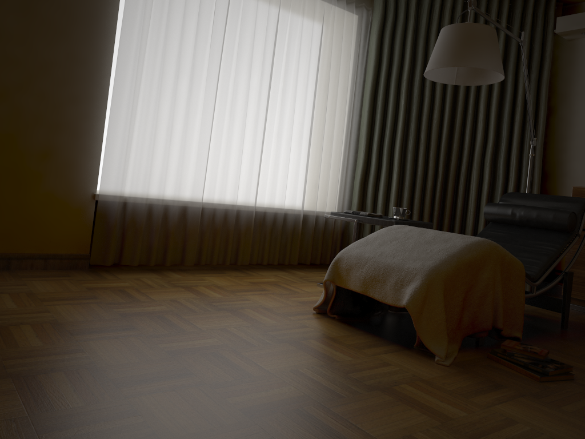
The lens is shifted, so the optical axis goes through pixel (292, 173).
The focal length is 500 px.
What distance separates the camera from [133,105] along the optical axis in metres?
3.21

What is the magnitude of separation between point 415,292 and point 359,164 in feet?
7.54

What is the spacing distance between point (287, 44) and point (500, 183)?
2103mm

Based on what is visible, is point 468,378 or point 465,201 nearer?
point 468,378

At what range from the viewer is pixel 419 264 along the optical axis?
2.28 meters

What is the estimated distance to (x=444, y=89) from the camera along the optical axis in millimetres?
4381

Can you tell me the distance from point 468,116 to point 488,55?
1611mm

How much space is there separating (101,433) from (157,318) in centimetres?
104

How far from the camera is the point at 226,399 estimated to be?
153 cm

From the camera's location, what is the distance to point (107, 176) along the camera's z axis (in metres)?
3.14

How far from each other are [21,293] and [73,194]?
80cm

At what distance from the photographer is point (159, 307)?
248 cm

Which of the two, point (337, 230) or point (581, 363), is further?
point (337, 230)

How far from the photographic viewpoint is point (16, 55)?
9.44 ft

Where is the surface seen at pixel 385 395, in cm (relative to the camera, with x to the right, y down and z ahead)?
(31, 74, 169)

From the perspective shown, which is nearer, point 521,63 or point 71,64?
point 71,64

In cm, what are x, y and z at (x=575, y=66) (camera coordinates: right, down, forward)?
(238, -91, 425)

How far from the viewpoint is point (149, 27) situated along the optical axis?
327cm

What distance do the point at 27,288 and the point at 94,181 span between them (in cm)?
82

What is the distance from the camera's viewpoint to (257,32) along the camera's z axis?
12.4ft

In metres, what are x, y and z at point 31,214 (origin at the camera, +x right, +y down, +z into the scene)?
(-1.53, 0.24, 2.96)

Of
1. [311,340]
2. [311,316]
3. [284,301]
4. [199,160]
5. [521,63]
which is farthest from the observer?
[521,63]

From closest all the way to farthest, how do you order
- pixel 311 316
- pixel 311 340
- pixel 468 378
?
pixel 468 378, pixel 311 340, pixel 311 316
